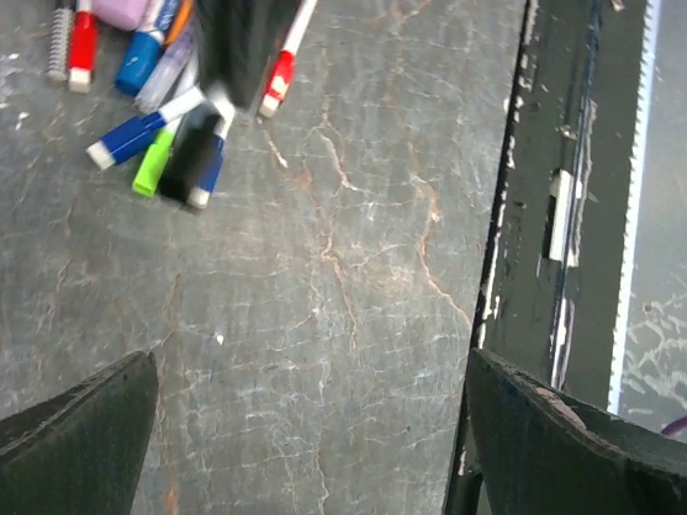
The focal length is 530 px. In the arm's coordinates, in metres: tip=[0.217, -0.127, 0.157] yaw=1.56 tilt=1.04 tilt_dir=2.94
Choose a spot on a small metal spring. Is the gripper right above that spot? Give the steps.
Small metal spring: at (56, 48)
Spot straight below the gripper: (227, 363)
Offset right in the image ≈ -0.092 m
Offset up in the image ≈ 0.162 m
Image right, in the arm's axes = (cos(yaw), sin(yaw)) = (cos(1.56), sin(1.56)) = (0.011, 1.000)
Image up, in the arm's axes = (-sin(yaw), cos(yaw)) = (-1.000, 0.011)
Move = offset right · image right + offset up · image up = -0.092 · (0.011, 1.000) + 0.162 · (-1.000, 0.011) = (-0.163, -0.090) m
Target = tip + move = (0.217, -0.127) + (-0.163, -0.090) = (0.054, -0.217) m
Distance to move = √((-0.163)² + (-0.090)²) = 0.186 m
Lined up (within 0.02 m)? 0.186 ≥ 0.02, so no
